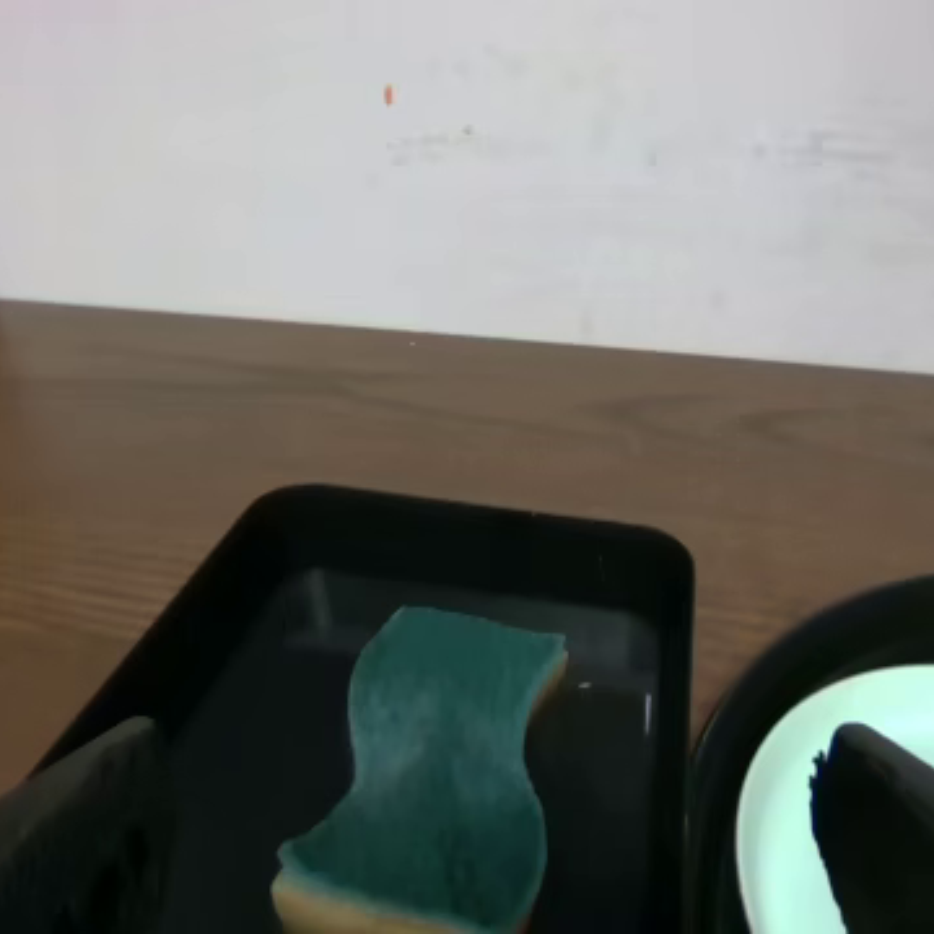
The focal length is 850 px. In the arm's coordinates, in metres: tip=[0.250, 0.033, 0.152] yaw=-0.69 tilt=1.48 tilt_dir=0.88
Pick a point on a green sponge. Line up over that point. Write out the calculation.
Green sponge: at (434, 769)
Going straight down, the gripper lands: below the picture
Error right in the picture ≈ -0.015 m
Error up in the picture ≈ 0.109 m
Picture right, in the arm's axes = (cos(yaw), sin(yaw)) = (cos(-0.69), sin(-0.69)) = (0.771, -0.637)
Picture up, in the arm's axes = (-sin(yaw), cos(yaw)) = (0.637, 0.771)
Move = error right × picture right + error up × picture up = -0.015 × (0.771, -0.637) + 0.109 × (0.637, 0.771) = (0.058, 0.094) m
New position = tip + move = (0.250, 0.033) + (0.058, 0.094) = (0.308, 0.127) m
Length of the move = √(0.058² + 0.094²) = 0.110 m
Lined up before the move (within 0.02 m)? 0.110 ≥ 0.02, so no
